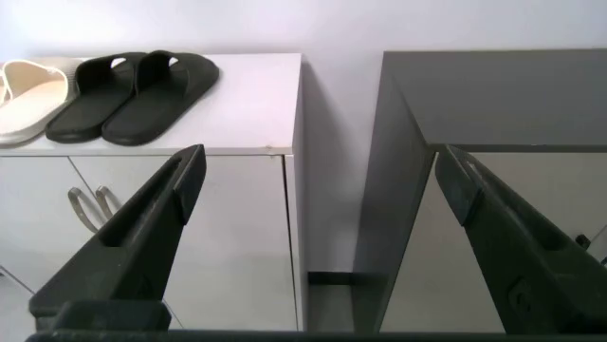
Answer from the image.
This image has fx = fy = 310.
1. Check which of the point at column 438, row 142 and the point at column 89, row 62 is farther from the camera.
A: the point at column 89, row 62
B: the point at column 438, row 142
A
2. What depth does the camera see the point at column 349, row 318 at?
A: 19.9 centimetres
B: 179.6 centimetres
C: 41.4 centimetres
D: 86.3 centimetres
D
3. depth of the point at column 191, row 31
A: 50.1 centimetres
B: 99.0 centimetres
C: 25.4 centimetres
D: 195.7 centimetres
A
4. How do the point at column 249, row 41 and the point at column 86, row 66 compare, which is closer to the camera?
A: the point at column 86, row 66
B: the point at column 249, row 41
A
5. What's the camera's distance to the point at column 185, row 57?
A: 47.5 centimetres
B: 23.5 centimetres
A
